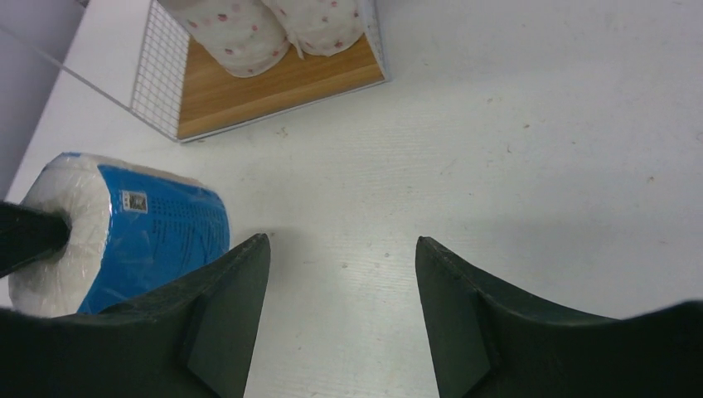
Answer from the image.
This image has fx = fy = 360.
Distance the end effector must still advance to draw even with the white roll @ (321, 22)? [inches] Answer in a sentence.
The along-axis distance from the fingertips to the white roll @ (321, 22) works out to 12.7 in.
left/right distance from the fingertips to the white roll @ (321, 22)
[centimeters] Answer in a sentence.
Compared with the fingertips, the white roll @ (321, 22) sits off to the side by 2.7 cm left.
